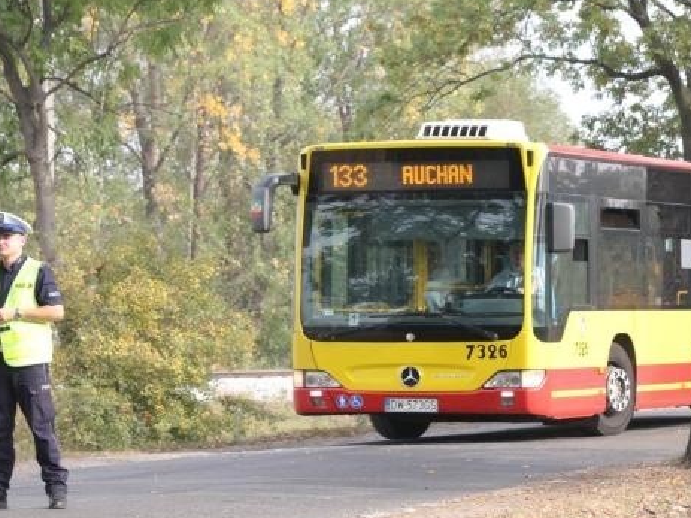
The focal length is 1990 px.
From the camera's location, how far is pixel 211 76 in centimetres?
4795

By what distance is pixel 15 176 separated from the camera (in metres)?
30.9

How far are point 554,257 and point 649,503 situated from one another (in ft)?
25.0

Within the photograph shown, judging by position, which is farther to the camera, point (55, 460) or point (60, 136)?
point (60, 136)

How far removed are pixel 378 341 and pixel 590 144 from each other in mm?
20103

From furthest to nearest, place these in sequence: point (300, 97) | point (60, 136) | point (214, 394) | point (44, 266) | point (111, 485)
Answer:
point (300, 97)
point (60, 136)
point (214, 394)
point (111, 485)
point (44, 266)

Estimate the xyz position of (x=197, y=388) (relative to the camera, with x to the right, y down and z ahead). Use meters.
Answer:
(-1.72, 1.51, 23.22)

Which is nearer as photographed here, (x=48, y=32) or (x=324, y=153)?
(x=324, y=153)

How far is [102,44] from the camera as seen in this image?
34721 millimetres

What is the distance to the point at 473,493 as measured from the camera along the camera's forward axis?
48.0ft

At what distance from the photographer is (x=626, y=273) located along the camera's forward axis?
72.3 feet

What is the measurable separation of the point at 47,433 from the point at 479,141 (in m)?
8.15

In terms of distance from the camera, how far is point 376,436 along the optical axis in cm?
2390

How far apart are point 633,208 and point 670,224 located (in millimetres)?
1003

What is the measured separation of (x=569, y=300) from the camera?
20.4 metres

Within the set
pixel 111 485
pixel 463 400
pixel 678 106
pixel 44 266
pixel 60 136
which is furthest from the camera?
pixel 678 106

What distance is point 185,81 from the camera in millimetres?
48868

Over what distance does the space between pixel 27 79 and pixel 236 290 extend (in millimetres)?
23626

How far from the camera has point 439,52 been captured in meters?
36.0

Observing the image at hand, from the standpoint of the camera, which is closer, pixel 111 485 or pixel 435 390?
pixel 111 485

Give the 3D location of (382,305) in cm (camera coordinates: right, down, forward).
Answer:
(37, 46, 2000)

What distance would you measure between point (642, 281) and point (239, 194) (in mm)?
30991

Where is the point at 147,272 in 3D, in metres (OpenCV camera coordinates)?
(-2.27, 0.15, 22.84)
